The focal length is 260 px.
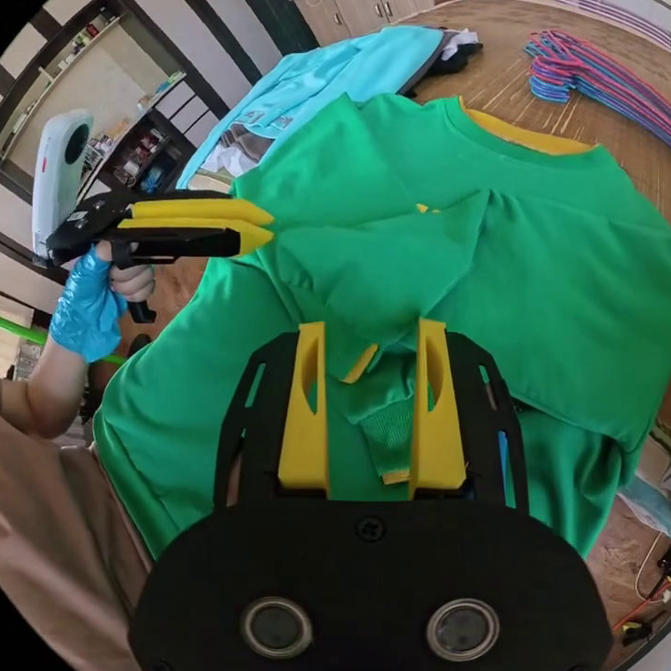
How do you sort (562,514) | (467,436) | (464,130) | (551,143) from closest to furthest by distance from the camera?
(467,436), (562,514), (551,143), (464,130)

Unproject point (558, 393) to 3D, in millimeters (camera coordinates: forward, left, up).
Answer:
(140, -157, -44)

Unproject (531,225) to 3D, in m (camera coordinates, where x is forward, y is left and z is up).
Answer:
(0.189, -0.184, 0.105)

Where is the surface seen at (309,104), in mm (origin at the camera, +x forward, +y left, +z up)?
(368, 62, 418)

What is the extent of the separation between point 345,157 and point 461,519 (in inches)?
14.78

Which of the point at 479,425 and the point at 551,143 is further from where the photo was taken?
the point at 551,143

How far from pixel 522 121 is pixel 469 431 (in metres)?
0.445

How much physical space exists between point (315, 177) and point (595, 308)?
34.3cm

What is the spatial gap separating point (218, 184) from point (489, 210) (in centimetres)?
56.8

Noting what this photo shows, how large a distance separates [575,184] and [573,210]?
48mm

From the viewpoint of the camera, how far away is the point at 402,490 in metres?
0.198

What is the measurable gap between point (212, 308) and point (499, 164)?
39.5 centimetres

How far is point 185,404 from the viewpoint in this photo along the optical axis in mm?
277

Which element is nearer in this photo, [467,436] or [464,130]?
[467,436]

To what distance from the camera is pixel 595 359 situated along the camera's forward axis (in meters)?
0.135

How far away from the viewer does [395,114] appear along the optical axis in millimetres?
305

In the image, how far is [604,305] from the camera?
5.64 inches

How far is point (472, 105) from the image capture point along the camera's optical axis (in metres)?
0.279

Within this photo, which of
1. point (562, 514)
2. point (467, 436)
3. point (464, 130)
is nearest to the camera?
point (467, 436)

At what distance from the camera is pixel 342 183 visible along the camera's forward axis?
0.923ft

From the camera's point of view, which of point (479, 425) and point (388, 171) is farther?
point (388, 171)

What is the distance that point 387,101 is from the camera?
0.311 metres

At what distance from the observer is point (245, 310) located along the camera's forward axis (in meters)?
0.309
